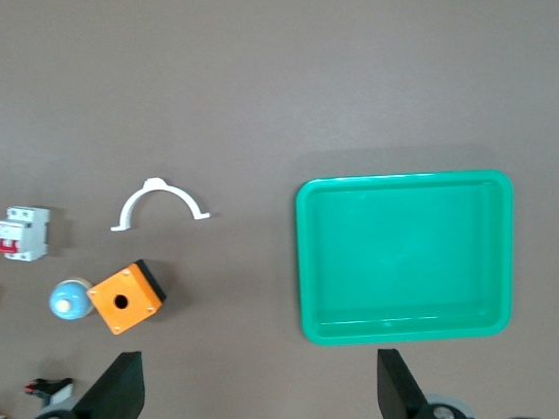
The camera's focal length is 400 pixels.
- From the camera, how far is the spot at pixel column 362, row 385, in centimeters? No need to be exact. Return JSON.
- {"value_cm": 66}
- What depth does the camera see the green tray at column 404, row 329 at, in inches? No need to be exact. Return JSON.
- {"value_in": 25}
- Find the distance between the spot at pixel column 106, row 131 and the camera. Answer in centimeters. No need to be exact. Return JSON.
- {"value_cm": 61}
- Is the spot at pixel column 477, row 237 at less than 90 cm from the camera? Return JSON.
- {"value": true}
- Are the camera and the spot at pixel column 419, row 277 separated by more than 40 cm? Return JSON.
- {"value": true}
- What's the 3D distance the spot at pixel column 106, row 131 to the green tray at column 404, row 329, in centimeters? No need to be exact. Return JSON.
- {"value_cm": 56}
